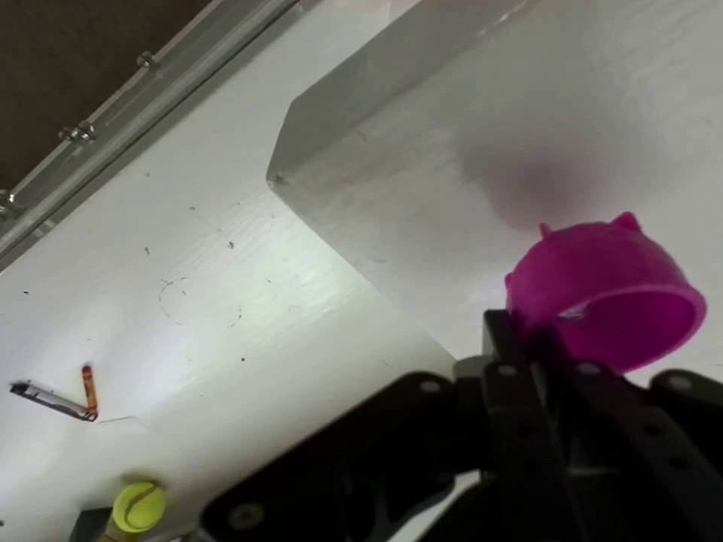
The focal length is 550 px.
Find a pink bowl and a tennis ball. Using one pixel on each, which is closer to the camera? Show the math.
Pink bowl: pixel (600, 259), depth ≈ 15.0 cm
Tennis ball: pixel (138, 506), depth ≈ 73.8 cm
Comparison: 15.0 < 73.8
Closer to the camera: pink bowl
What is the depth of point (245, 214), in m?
0.449
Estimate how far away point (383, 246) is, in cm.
20.3
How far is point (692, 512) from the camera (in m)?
0.076
